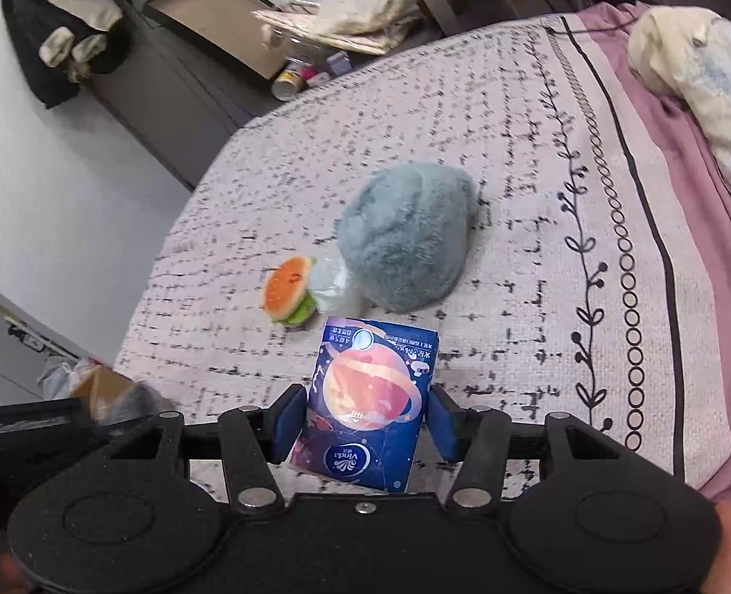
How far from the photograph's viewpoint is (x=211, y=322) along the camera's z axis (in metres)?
0.362

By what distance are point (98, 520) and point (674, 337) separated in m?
0.237

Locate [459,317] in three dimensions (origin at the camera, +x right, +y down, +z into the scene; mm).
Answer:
(54, 12, 208)

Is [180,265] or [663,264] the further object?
[180,265]

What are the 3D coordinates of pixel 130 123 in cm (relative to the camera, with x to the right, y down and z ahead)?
(-104.3, -77.9, 125.2)

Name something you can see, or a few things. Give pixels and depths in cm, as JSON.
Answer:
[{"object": "pink planet", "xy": [369, 402], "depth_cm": 12.8}]

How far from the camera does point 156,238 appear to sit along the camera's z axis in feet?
4.682

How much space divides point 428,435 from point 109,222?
155.0cm

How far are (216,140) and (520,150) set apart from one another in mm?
1399

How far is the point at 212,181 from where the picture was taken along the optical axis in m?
0.595

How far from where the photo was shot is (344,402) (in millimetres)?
130

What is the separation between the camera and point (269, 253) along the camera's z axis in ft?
1.189

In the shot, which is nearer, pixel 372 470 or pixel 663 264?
pixel 372 470

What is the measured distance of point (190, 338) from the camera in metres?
0.377

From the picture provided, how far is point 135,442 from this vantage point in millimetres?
71

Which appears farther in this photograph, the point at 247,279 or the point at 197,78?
the point at 197,78

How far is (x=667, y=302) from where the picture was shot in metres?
0.155

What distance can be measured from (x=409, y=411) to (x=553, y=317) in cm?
10.9
